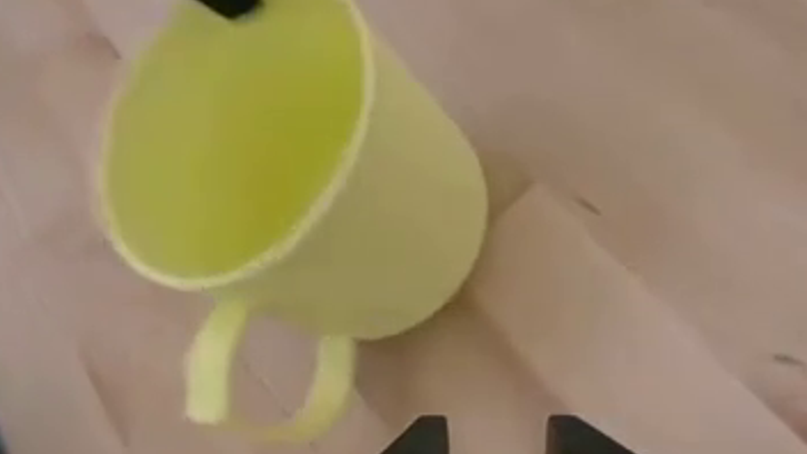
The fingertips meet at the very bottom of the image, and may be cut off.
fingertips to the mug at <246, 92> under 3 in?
Nope.
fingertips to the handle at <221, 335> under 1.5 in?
Nope.
